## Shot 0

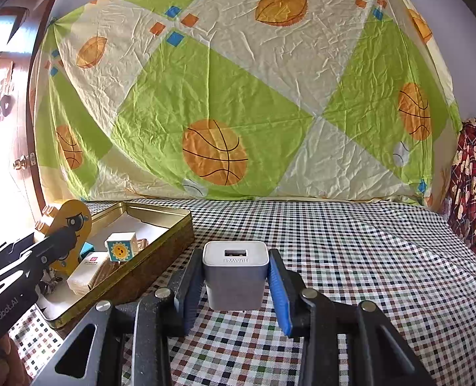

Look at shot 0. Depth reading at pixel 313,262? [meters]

0.266

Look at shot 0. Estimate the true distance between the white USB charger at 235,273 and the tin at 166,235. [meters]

0.190

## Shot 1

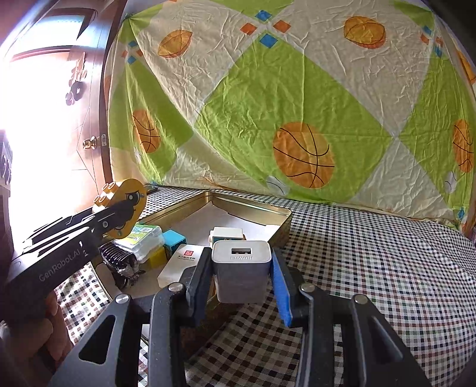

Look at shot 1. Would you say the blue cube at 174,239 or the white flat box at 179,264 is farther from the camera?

blue cube

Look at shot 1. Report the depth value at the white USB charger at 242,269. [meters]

0.107

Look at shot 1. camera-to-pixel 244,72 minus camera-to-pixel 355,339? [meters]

0.331

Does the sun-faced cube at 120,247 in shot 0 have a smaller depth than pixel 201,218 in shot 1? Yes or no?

yes

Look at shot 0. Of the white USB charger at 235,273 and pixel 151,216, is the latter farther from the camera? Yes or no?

yes

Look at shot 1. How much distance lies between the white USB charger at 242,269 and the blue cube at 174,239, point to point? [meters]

0.171

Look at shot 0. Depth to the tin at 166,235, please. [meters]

0.267

